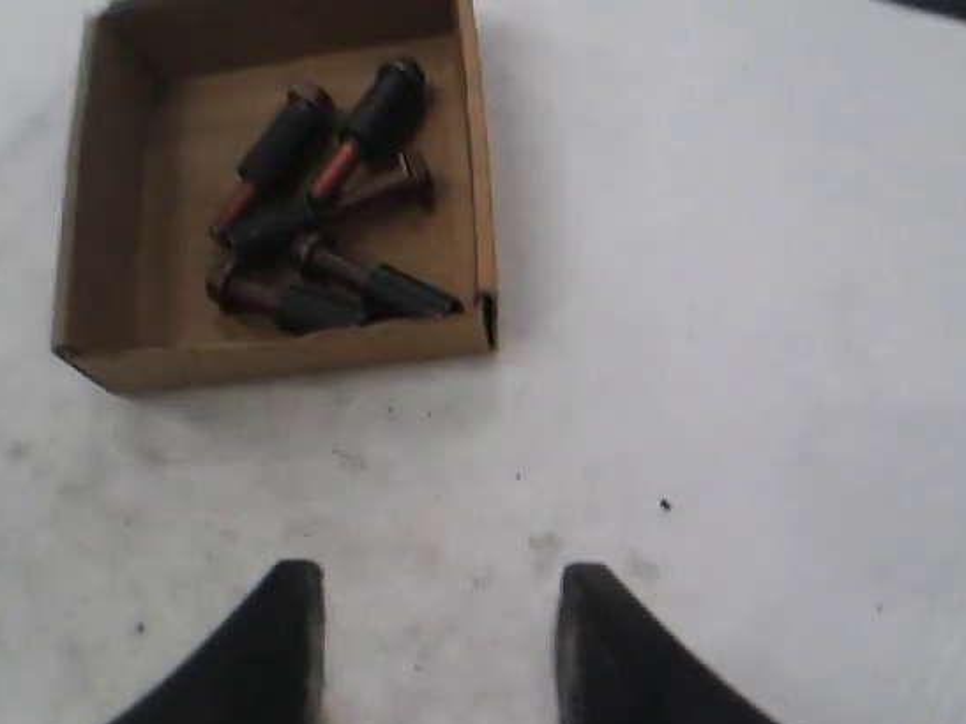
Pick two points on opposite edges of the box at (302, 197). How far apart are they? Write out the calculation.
Real size ≈ 15.6 cm
Edges: (64, 197), (491, 197)
Apparent size = 491 - 64 = 427 px
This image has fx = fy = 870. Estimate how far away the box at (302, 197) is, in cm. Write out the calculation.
Depth = focal length · real size / apparent size = 870 · 15.6 / 427 = 31.8 cm
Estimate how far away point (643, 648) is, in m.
0.092
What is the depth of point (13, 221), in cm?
37.2
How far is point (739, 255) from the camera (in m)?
0.313
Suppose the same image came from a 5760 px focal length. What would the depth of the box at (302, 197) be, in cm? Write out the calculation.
Depth = focal length · real size / apparent size = 5760 · 15.6 / 427 = 210.4 cm
